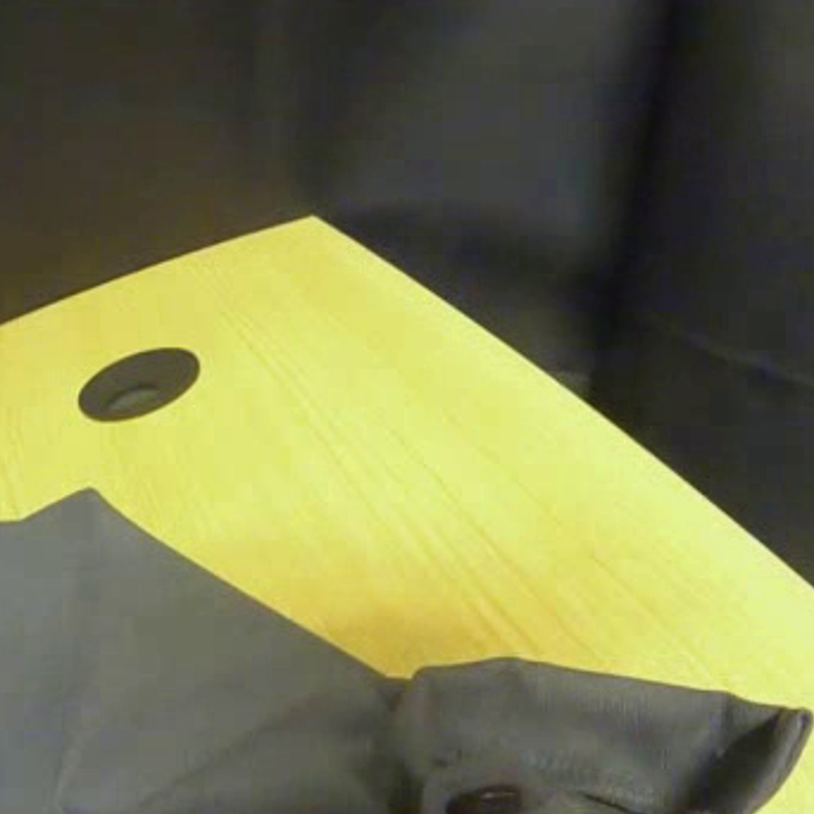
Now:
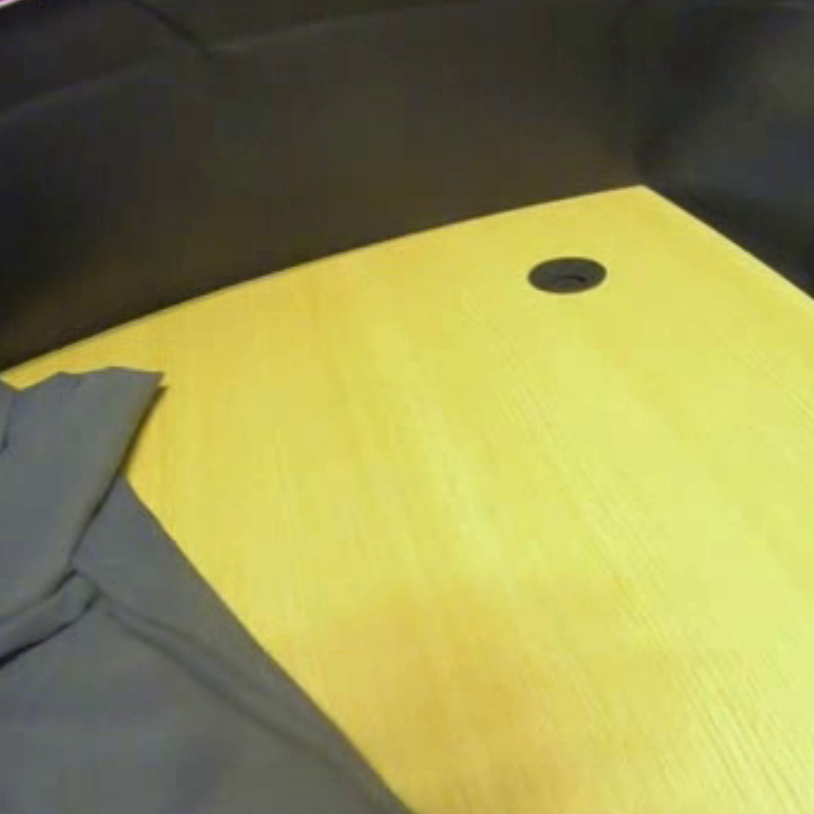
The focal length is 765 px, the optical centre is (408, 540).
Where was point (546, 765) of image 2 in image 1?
out of view
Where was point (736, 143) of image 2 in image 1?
[445, 136]
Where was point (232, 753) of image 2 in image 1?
out of view
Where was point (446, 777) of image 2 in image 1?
out of view
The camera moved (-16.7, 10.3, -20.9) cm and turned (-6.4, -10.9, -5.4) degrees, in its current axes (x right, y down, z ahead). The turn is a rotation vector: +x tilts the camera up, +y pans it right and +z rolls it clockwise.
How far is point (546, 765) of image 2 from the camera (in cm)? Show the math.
Match in image 1: out of view, so can't triangulate
Depth by eye ≈ 27.5 cm
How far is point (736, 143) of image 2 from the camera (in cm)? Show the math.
Match in image 1: (445, 136)
Lens distortion: too large to triangulate
Depth by eye ≈ 53.2 cm
